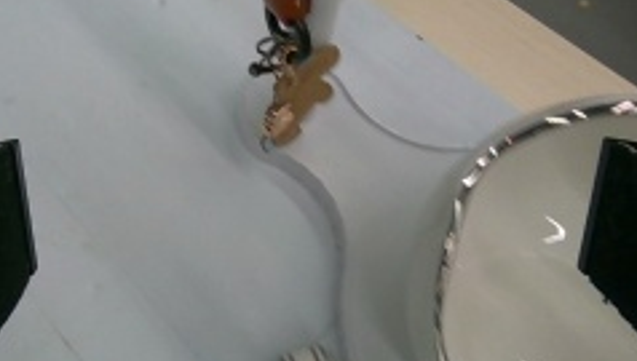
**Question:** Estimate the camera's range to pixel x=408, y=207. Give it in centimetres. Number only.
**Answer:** 27.1

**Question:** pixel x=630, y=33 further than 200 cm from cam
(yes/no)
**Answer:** no

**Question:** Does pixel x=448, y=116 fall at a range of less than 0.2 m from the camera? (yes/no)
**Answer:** no

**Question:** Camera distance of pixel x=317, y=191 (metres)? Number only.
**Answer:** 0.276

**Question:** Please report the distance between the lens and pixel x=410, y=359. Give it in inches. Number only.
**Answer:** 9.5

